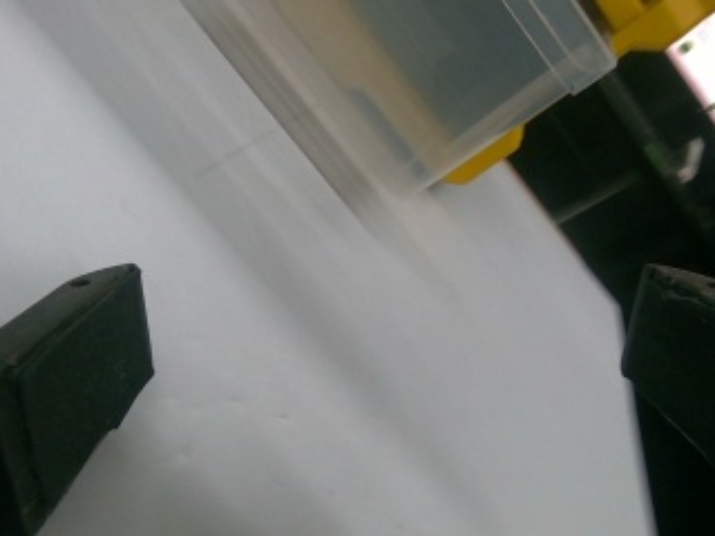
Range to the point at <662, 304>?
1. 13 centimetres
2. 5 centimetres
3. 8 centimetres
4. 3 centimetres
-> 3.
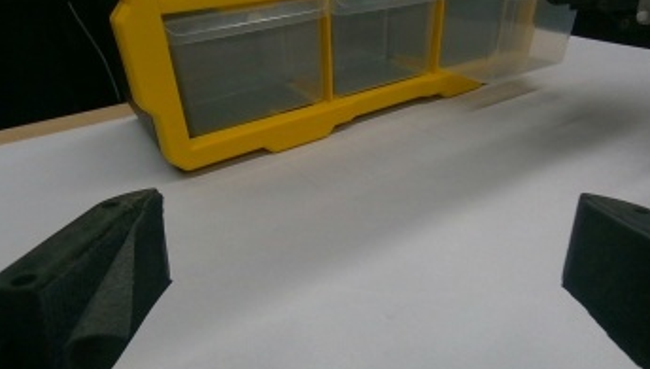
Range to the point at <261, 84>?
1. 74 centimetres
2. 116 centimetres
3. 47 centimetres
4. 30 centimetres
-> 4.
